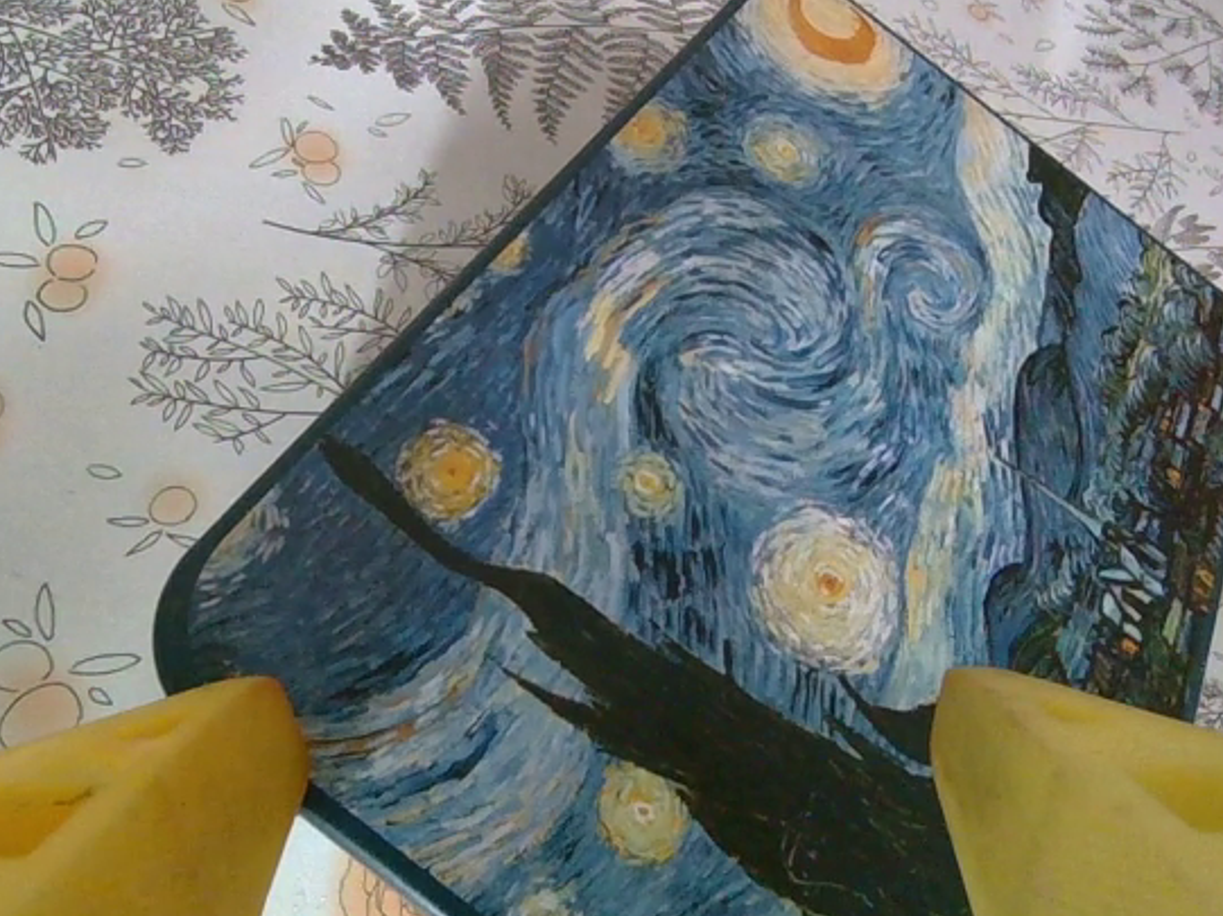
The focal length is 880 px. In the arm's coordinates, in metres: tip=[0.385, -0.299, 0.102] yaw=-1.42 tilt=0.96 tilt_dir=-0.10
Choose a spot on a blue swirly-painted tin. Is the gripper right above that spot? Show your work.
Blue swirly-painted tin: at (765, 421)
Going straight down, the gripper lands at: (573, 733)
Error right in the image ≈ 0.029 m
Error up in the image ≈ 0.044 m
Image right, in the arm's axes = (cos(yaw), sin(yaw)) = (cos(-1.42), sin(-1.42)) = (0.150, -0.989)
Image up, in the arm's axes = (-sin(yaw), cos(yaw)) = (0.989, 0.150)
Move = error right × image right + error up × image up = 0.029 × (0.150, -0.989) + 0.044 × (0.989, 0.150) = (0.048, -0.022) m
New position = tip + move = (0.385, -0.299) + (0.048, -0.022) = (0.433, -0.321) m
Length of the move = √(0.048² + (-0.022)²) = 0.053 m
Lined up (within 0.02 m)? 0.053 ≥ 0.02, so no
